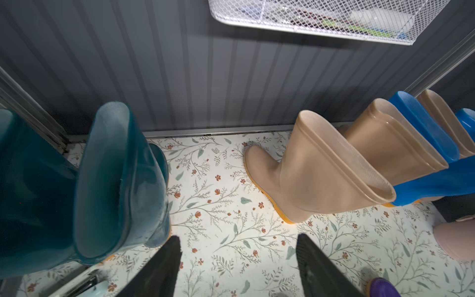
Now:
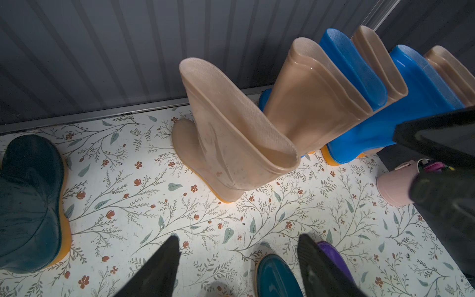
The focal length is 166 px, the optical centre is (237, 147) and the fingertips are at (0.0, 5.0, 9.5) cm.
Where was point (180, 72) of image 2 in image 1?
[299, 119]
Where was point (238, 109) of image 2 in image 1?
[338, 150]
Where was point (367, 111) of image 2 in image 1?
[443, 164]
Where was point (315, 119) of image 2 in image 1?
[387, 164]
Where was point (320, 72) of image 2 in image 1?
[395, 126]
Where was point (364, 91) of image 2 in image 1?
[437, 146]
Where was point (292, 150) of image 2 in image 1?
[387, 186]
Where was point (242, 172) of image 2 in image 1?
[334, 197]
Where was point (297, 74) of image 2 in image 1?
[374, 125]
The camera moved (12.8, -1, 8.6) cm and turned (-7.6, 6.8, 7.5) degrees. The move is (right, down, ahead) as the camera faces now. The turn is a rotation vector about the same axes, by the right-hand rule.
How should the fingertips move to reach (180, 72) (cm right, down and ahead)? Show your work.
Same point in image 1: (299, 119)
Lens distortion: small
With the camera's turn undone = (299, 119) rotated by (7.6, -6.8, -7.5) degrees = (274, 90)
Parallax in x = 274 - 180 = 94 px
Pixels from centre = 274 - 237 = 37 px
Depth = (focal length * move right - pixels from centre * move ahead) / parallax = (166 * 12.8 - 37 * 8.6) / 94 = (2124.8 - 318.2) / 94 = 1806.6 / 94 = 19.2 cm
Right of the camera ~ -6.5 cm
Down from the camera ~ -8.2 cm
From the fingertips = (right, down, depth) - fingertips = (-6.5, -8.2, 19.2) - (0.0, 5.0, 9.5) = (-6.5, -13.2, 9.7) cm
Would the fingertips close on that exact spot? no
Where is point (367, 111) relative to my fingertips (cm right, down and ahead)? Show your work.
Same point in image 1: (443, 164)
Lens distortion: small
With the camera's turn undone = (443, 164) rotated by (7.6, -6.8, -7.5) degrees = (399, 119)
Parallax in x = 399 - 367 = 32 px
Pixels from centre = 399 - 237 = 162 px
Depth = (focal length * move right - pixels from centre * move ahead) / parallax = (166 * 12.8 - 162 * 8.6) / 32 = (2124.8 - 1393.2) / 32 = 731.6 / 32 = 22.9 cm
Right of the camera ~ 18.0 cm
Down from the camera ~ -4.7 cm
From the fingertips = (right, down, depth) - fingertips = (18.0, -4.7, 22.9) - (0.0, 5.0, 9.5) = (18.0, -9.7, 13.4) cm
Would the fingertips close on that exact spot? no
